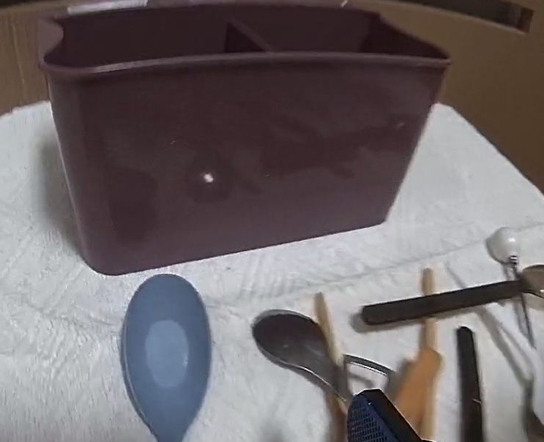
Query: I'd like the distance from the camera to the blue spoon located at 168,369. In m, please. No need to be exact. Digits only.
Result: 0.16
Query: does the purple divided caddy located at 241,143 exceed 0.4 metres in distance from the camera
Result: Nope.
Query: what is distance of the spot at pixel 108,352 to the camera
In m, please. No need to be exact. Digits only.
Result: 0.17
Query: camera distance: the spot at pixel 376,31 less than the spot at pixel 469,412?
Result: Nope.
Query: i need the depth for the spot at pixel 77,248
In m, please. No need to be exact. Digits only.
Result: 0.21
